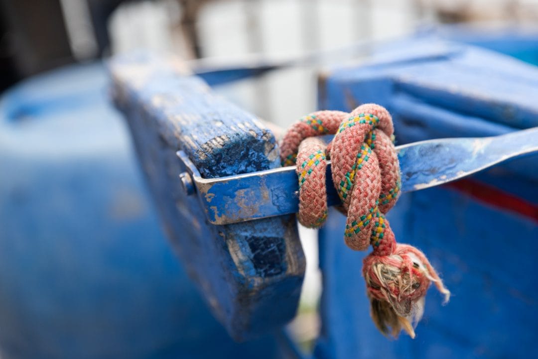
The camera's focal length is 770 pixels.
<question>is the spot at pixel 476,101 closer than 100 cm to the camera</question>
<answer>Yes.</answer>
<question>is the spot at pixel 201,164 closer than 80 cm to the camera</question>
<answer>Yes.</answer>
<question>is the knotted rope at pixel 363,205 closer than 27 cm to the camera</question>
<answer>No.</answer>
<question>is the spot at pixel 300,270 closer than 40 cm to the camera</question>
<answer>No.</answer>
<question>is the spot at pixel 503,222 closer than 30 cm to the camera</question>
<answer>No.</answer>
